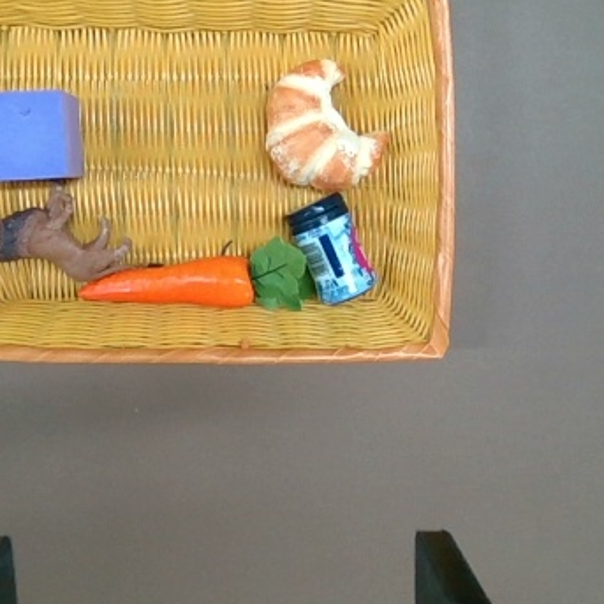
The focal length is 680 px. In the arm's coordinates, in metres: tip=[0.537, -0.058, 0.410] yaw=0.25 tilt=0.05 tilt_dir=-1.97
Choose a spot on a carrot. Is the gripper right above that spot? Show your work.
Carrot: pixel (213, 282)
Where the gripper would land: (259, 296)
Offset right in the picture ≈ -0.035 m
Offset up in the picture ≈ 0.012 m
Picture right, in the arm's axes = (cos(yaw), sin(yaw)) = (cos(0.25), sin(0.25)) = (0.969, 0.247)
Picture up, in the arm's axes = (-sin(yaw), cos(yaw)) = (-0.247, 0.969)
Move = offset right * picture right + offset up * picture up = -0.035 * (0.969, 0.247) + 0.012 * (-0.247, 0.969) = (-0.037, 0.003) m
New position = tip + move = (0.537, -0.058) + (-0.037, 0.003) = (0.500, -0.055) m
Length of the move = sqrt((-0.037)^2 + 0.003^2) = 0.037 m
Lined up (within 0.02 m)? 0.037 >= 0.02, so no
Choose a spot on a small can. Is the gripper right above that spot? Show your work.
Small can: pixel (323, 229)
Where the gripper would land: (259, 296)
Offset right in the picture ≈ 0.049 m
Offset up in the picture ≈ 0.053 m
Picture right, in the arm's axes = (cos(yaw), sin(yaw)) = (cos(0.25), sin(0.25)) = (0.969, 0.247)
Picture up, in the arm's axes = (-sin(yaw), cos(yaw)) = (-0.247, 0.969)
Move = offset right * picture right + offset up * picture up = 0.049 * (0.969, 0.247) + 0.053 * (-0.247, 0.969) = (0.034, 0.063) m
New position = tip + move = (0.537, -0.058) + (0.034, 0.063) = (0.571, 0.005) m
Length of the move = sqrt(0.034^2 + 0.063^2) = 0.072 m
Lined up (within 0.02 m)? 0.072 >= 0.02, so no
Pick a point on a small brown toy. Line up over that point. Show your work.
Small brown toy: pixel (34, 231)
Where the gripper would land: (259, 296)
Offset right in the picture ≈ -0.175 m
Offset up in the picture ≈ 0.053 m
Picture right, in the arm's axes = (cos(yaw), sin(yaw)) = (cos(0.25), sin(0.25)) = (0.969, 0.247)
Picture up, in the arm's axes = (-sin(yaw), cos(yaw)) = (-0.247, 0.969)
Move = offset right * picture right + offset up * picture up = -0.175 * (0.969, 0.247) + 0.053 * (-0.247, 0.969) = (-0.183, 0.008) m
New position = tip + move = (0.537, -0.058) + (-0.183, 0.008) = (0.354, -0.050) m
Length of the move = sqrt((-0.183)^2 + 0.008^2) = 0.183 m
Already lined up (within 0.02 m)? 0.183 >= 0.02, so no
